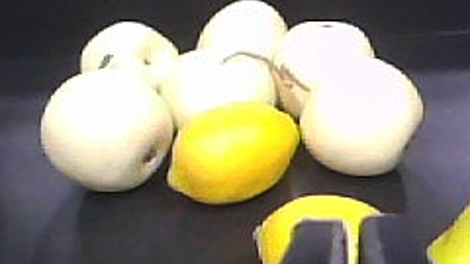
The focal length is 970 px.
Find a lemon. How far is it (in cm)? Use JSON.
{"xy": [234, 151], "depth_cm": 62.6}
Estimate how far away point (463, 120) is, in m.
0.75
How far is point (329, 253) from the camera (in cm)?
10.4
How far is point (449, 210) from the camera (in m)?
0.63
